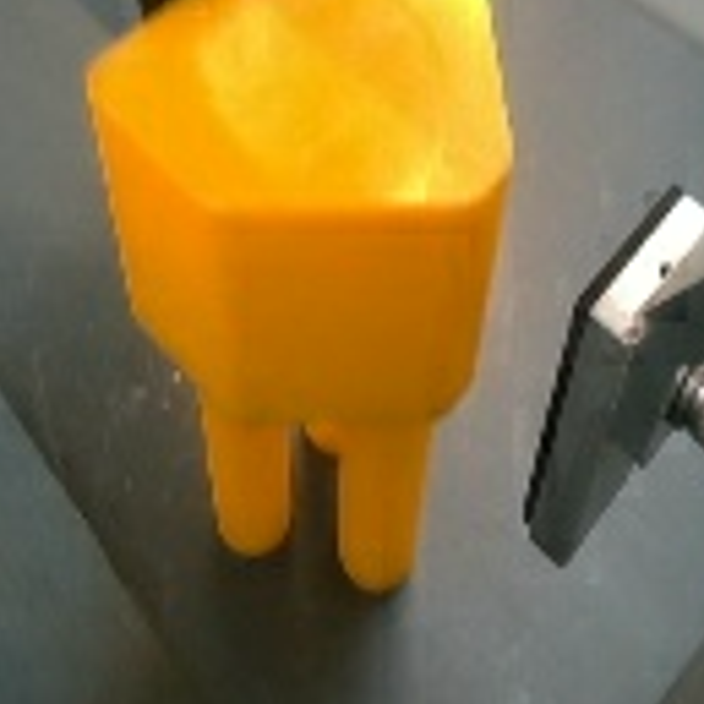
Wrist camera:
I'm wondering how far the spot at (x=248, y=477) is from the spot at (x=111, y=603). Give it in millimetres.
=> roughly 36 mm
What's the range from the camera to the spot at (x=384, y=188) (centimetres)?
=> I'd estimate 12.4 cm.
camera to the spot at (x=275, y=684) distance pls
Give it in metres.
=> Somewhere near 0.191 m.
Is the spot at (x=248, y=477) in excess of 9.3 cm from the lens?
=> yes
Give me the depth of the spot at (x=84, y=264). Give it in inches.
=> Roughly 9.9 in.
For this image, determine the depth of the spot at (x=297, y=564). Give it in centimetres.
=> Maybe 20.6 cm.
